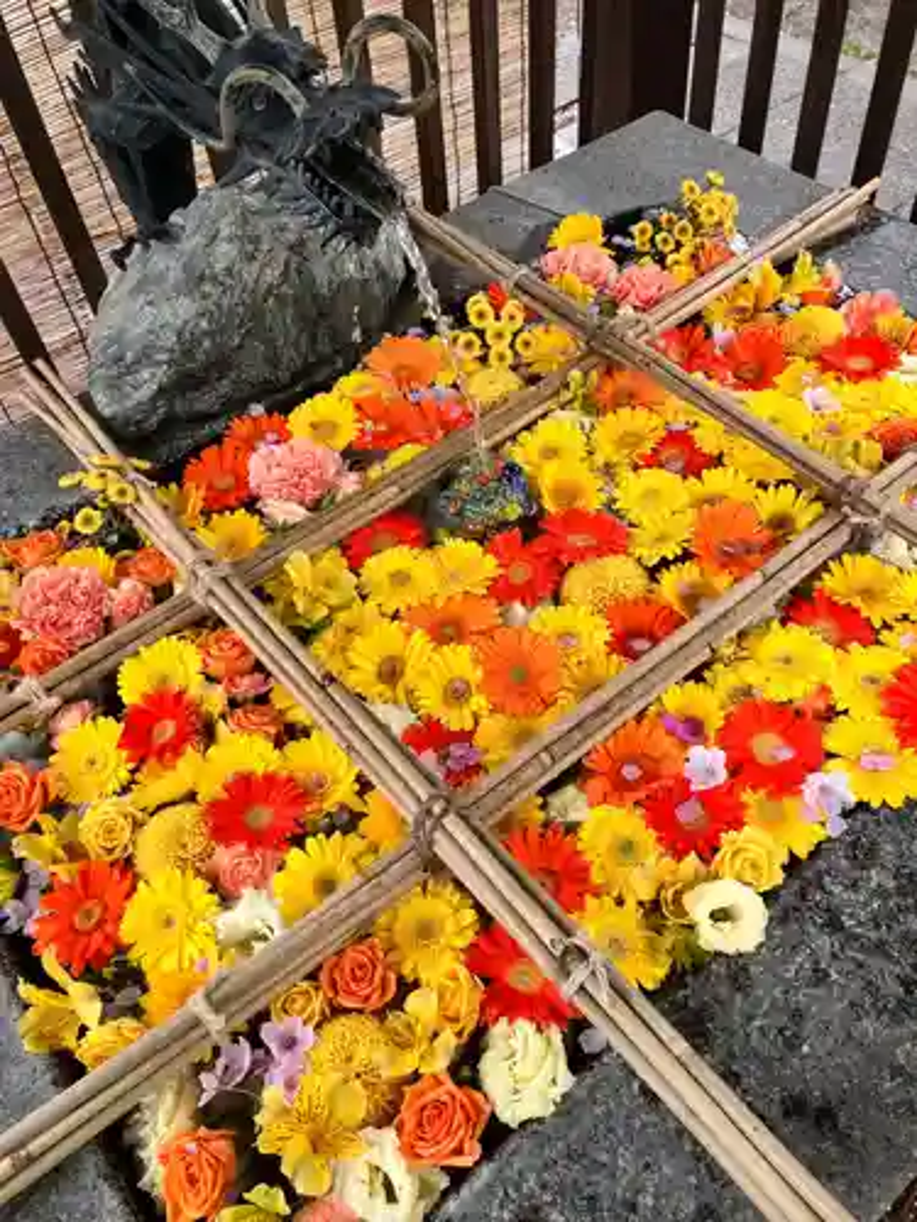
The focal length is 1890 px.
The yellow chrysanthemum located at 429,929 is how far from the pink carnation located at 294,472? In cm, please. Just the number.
41.8
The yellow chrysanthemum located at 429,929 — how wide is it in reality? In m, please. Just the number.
0.065
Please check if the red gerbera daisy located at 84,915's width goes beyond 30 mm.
yes
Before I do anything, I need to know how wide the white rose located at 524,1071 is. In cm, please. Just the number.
5.9
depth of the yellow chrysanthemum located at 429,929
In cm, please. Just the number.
120.7
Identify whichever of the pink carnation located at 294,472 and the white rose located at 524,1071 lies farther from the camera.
pink carnation
